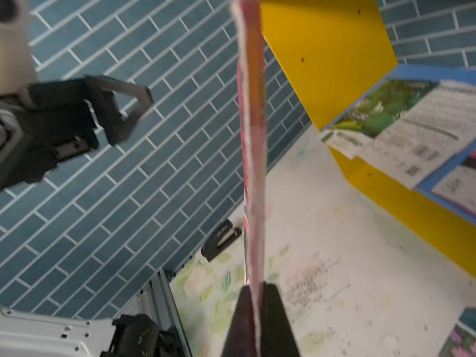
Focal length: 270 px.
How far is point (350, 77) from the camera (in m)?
0.506
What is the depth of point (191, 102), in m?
0.742
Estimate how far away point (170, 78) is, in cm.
70.7
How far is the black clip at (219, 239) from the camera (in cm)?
63.0
